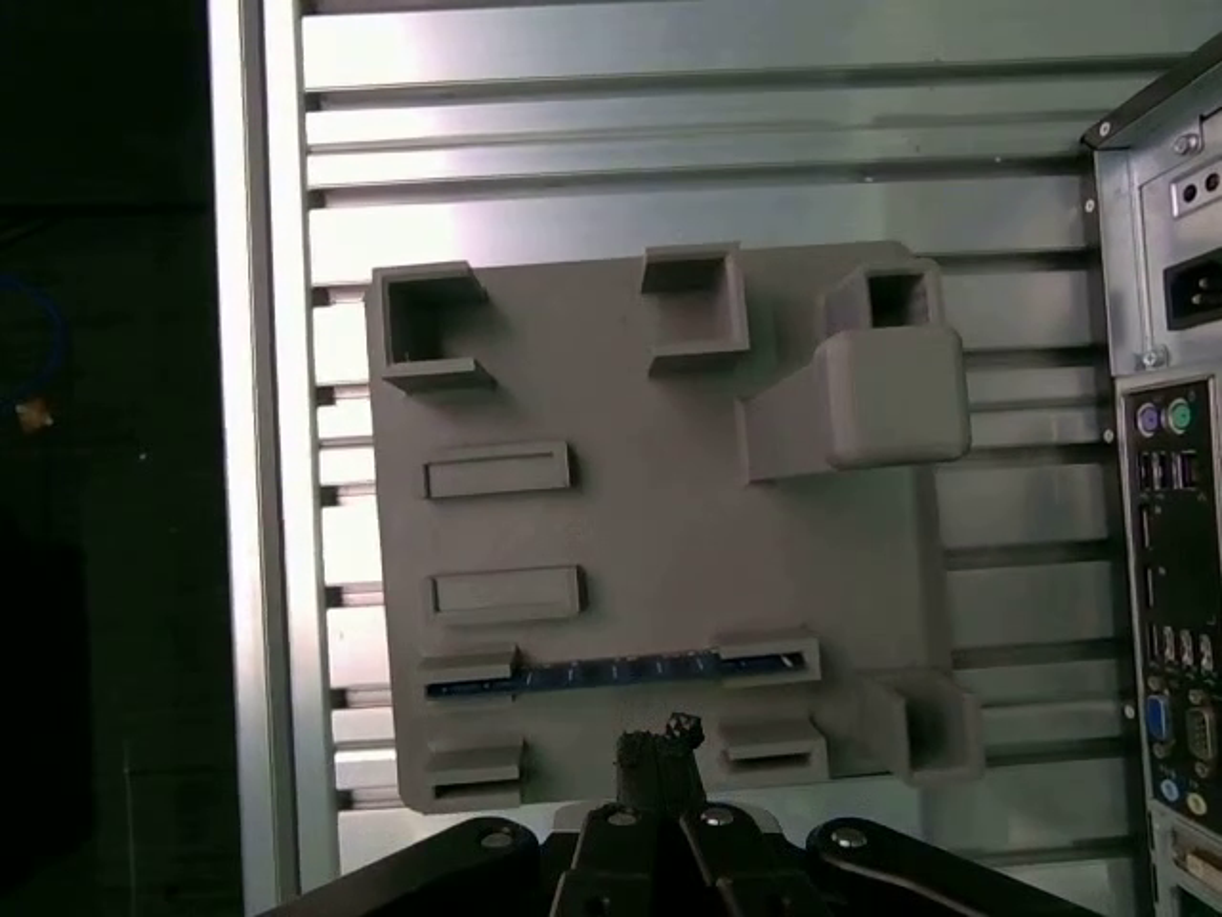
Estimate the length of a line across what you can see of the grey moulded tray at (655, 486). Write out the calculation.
True size ≈ 21.5 cm
Opposite edges: (383, 539), (934, 508)
Size in the image = √((934 − 383)² + (539 − 508)²) = 552 px
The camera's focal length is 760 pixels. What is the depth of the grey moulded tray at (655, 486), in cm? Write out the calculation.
Distance from the camera = focal length × true size ÷ size in the image = 760 × 21.5 ÷ 552 = 29.6 cm
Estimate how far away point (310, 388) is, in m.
0.300
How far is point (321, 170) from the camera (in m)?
0.303
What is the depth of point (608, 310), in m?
0.296
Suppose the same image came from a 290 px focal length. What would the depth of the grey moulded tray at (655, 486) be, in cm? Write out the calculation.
Distance from the camera = focal length × true size ÷ size in the image = 290 × 21.5 ÷ 552 = 11.3 cm
